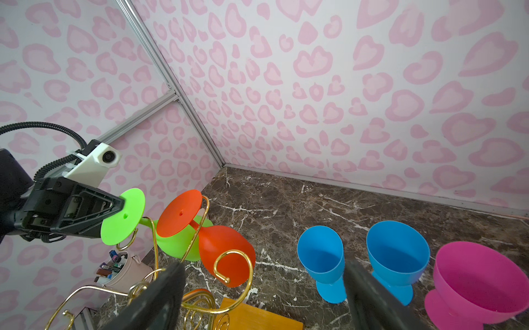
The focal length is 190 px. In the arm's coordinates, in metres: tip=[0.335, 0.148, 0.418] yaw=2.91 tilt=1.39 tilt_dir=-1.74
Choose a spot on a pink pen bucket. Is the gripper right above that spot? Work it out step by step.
Pink pen bucket: at (480, 293)
Going straight down, the gripper lands: below the picture
Gap right in the picture ≈ 0.230 m
Gap up in the picture ≈ 0.061 m
Picture right, in the arm's axes = (cos(yaw), sin(yaw)) = (cos(2.91), sin(2.91)) = (-0.973, 0.230)
Picture up, in the arm's axes = (-sin(yaw), cos(yaw)) = (-0.230, -0.973)
Move = gap right × picture right + gap up × picture up = 0.230 × (-0.973, 0.230) + 0.061 × (-0.230, -0.973) = (-0.238, -0.006) m
Goal = tip + move = (0.335, 0.148) + (-0.238, -0.006) = (0.097, 0.142) m
Distance to move = √((-0.238)² + (-0.006)²) = 0.238 m
Lined up (within 0.02 m)? 0.238 ≥ 0.02, so no
